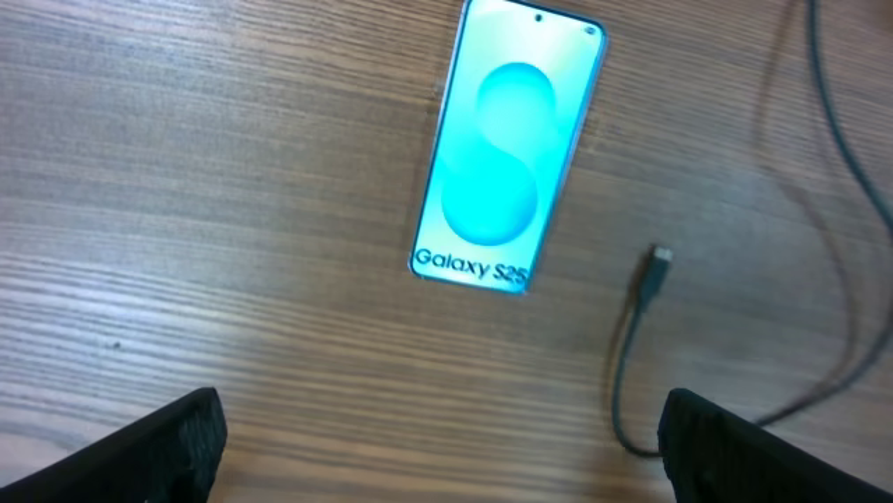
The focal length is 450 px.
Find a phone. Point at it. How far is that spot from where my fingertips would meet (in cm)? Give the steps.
Where the fingertips would meet: pixel (442, 413), depth ≈ 9.5 cm
Phone: pixel (528, 50), depth ≈ 21.6 cm
Ahead = object depth - fingertip depth = 21.6 - 9.5 = 12.1 cm
Right of the fingertips ≈ 4.0 cm
Down from the fingertips ≈ -13.0 cm
Straight-line distance = √(ahead² + right² + down²) = √(12.1² + 4.0² + (-13.0)²) = 18.2 cm
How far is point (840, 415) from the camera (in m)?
0.319
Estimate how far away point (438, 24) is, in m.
0.218
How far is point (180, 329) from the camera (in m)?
0.261
